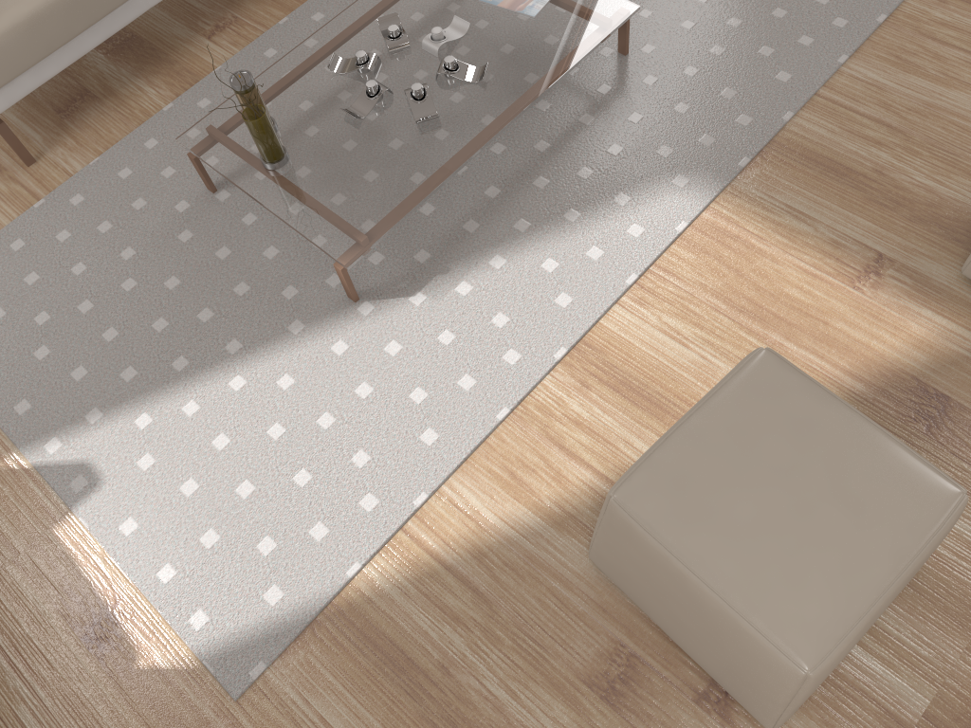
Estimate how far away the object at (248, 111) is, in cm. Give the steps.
Edge pixels: (214, 66), (272, 171)
True size ≈ 30.1 cm
Size in pixels = √((272 - 214)² + (171 - 66)²) = 120 px
Focal length ≈ 840 px
Distance from the camera = focal length · true size / size in pixels = 840 · 30.1 / 120 = 210.7 cm
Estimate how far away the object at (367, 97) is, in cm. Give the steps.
Edge pixels: (385, 84), (355, 118)
True size ≈ 12.4 cm
Size in pixels = √((385 - 355)² + (118 - 84)²) = 45 px
Distance from the camera = focal length · true size / size in pixels = 840 · 12.4 / 45 = 231.5 cm
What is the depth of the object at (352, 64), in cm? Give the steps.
Edge pixels: (327, 66), (381, 63)
True size ≈ 15.5 cm
Size in pixels = √((381 - 327)² + (66 - 63)²) = 54 px
Distance from the camera = focal length · true size / size in pixels = 840 · 15.5 / 54 = 241.1 cm
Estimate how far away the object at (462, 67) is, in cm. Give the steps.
Edge pixels: (440, 65), (484, 74)
True size ≈ 12.5 cm
Size in pixels = √((484 - 440)² + (74 - 65)²) = 45 px
Distance from the camera = focal length · true size / size in pixels = 840 · 12.5 / 45 = 233.3 cm
